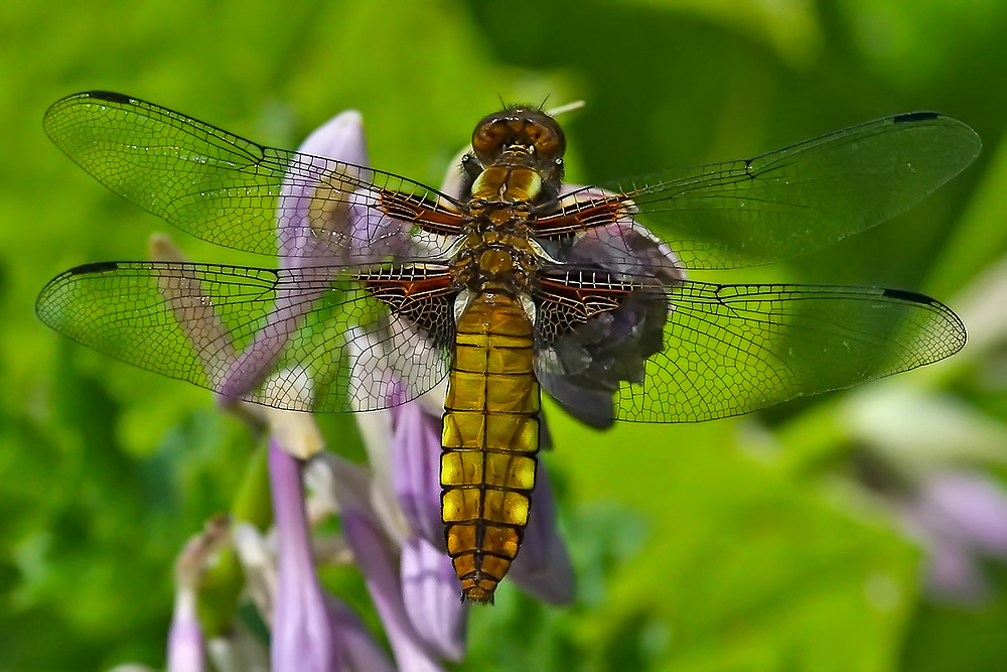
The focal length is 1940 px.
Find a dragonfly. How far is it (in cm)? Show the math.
Location: (502, 282)
Opposite edges: (51, 282), (961, 324)
Size in the image = √((961 - 51)² + (324 - 282)²) = 911 px
Real size ≈ 7.2 cm
Depth = focal length × real size / size in the image = 1940 × 7.2 / 911 = 15.3 cm
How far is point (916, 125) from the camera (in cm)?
15.5
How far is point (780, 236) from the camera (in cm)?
16.0
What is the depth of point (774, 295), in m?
0.157
